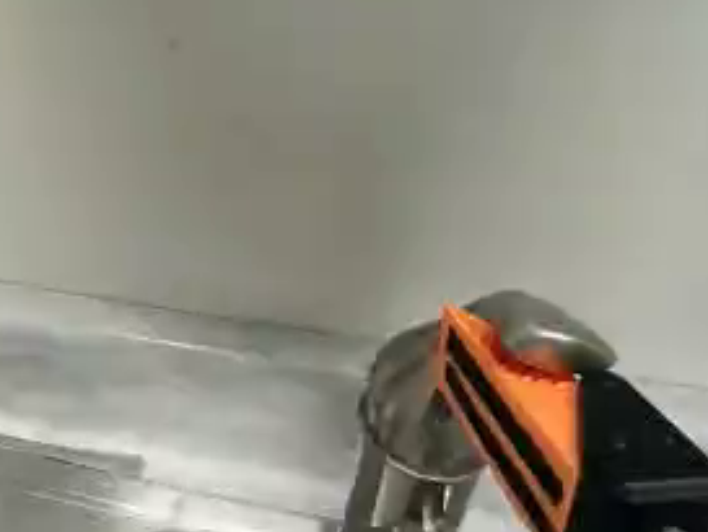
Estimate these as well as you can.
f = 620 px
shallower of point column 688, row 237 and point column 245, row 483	Point column 688, row 237.
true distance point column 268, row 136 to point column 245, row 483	0.218 m.
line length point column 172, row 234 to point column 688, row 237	0.248 m.
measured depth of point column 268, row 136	0.296 m.
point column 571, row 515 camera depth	0.139 m.
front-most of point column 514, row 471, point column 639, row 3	Point column 514, row 471.
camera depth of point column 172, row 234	0.332 m.
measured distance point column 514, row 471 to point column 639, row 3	0.194 m.
